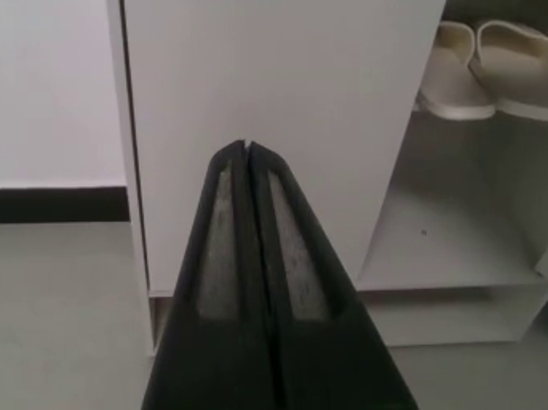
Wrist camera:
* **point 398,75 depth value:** 418 mm.
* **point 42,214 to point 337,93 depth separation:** 342 mm.
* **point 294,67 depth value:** 393 mm.
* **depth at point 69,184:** 741 mm.
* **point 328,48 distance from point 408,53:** 63 mm.
